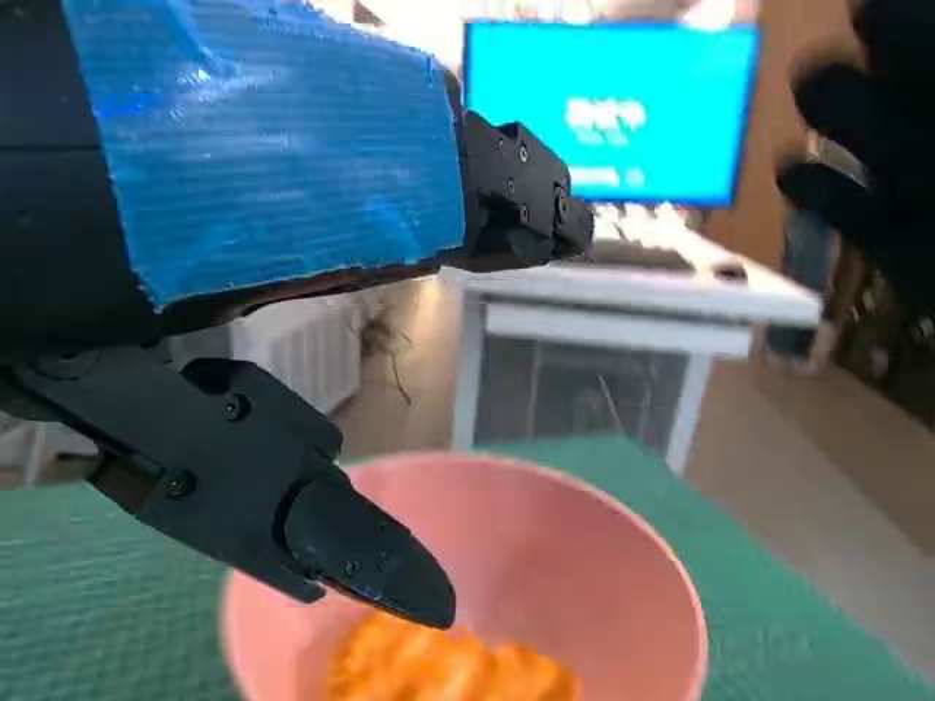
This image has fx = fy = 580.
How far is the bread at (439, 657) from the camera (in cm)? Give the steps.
True span: about 9.2 cm
Opposite edges: (333, 657), (548, 657)
Span in pixels = 548 - 333 = 215 px
Distance from the camera = focal length * true span / span in pixels = 580 * 9.2 / 215 = 24.8 cm
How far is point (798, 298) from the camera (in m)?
1.073
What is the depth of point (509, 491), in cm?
31.9
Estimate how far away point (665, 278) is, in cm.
111.2
